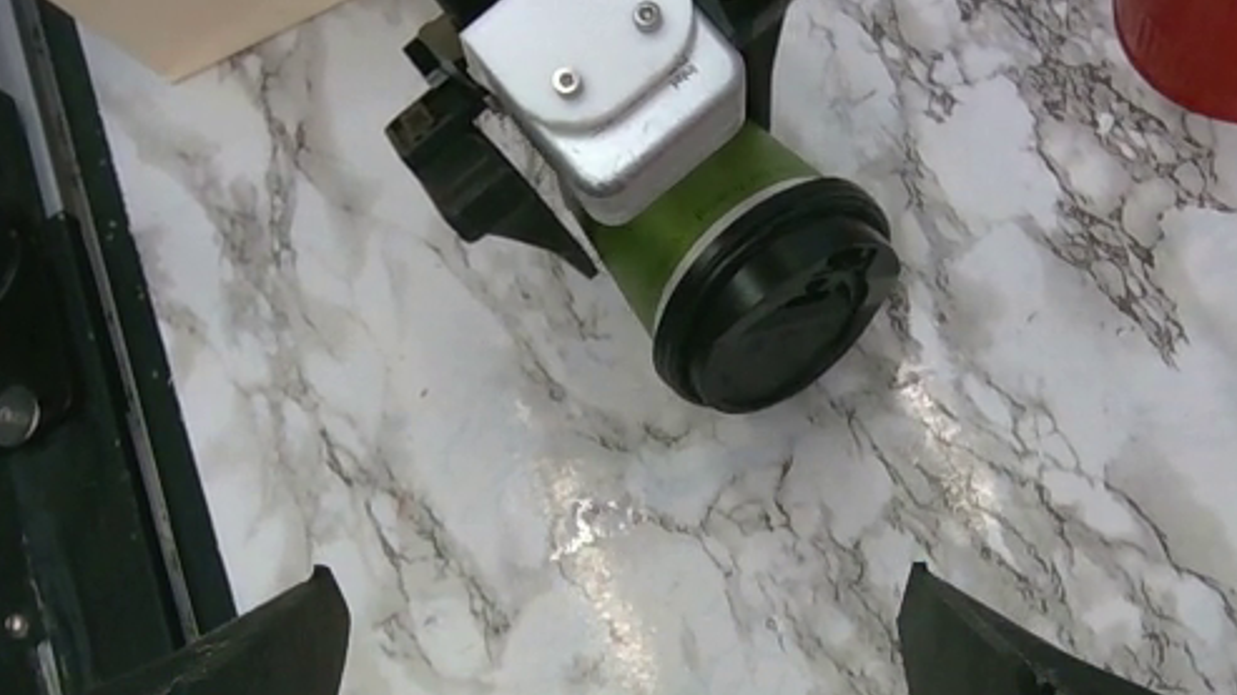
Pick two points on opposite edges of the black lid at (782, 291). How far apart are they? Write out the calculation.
Actual size ≈ 8.1 cm
Endpoints: (680, 394), (873, 201)
Size in pixels = sqrt((873 - 680)^2 + (394 - 201)^2) = 273 px
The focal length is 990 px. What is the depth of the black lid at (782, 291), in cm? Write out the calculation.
Depth = focal length * actual size / size in pixels = 990 * 8.1 / 273 = 29.4 cm
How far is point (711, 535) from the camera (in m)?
0.371
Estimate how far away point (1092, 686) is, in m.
0.101
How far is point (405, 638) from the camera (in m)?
0.402
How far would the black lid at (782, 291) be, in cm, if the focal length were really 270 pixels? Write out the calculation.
Depth = focal length * actual size / size in pixels = 270 * 8.1 / 273 = 8.0 cm
